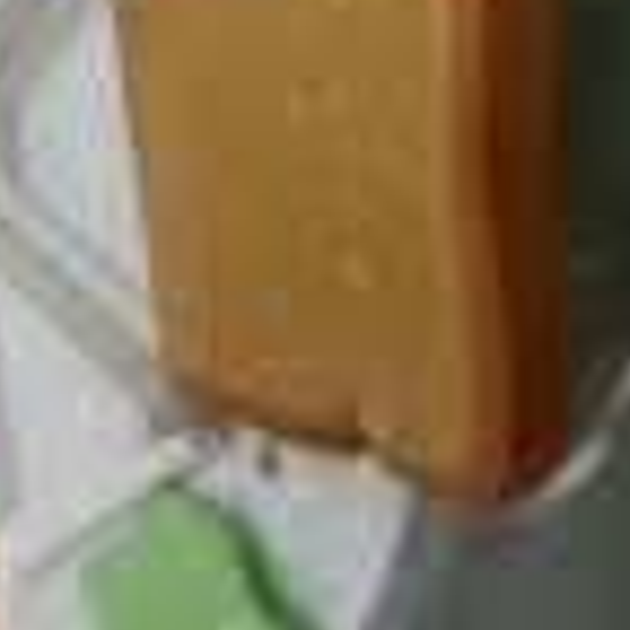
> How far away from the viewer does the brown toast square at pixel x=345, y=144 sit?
Approx. 166 mm
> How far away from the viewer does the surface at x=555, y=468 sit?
Approx. 164 mm
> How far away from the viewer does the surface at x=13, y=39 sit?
Approx. 231 mm
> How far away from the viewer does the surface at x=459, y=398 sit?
Approx. 160 mm
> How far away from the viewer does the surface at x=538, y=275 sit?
Approx. 155 mm
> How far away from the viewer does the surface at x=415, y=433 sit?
Approx. 168 mm
